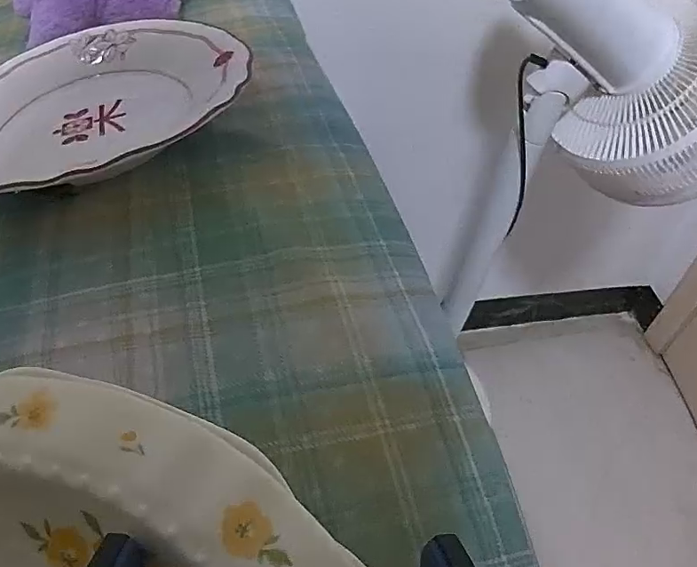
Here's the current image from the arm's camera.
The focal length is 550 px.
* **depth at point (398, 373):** 7 inches
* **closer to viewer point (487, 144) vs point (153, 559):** point (153, 559)
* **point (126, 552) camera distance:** 4 inches
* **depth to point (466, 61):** 25 inches
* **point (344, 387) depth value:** 7 inches
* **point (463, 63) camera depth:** 25 inches
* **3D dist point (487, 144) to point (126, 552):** 29 inches
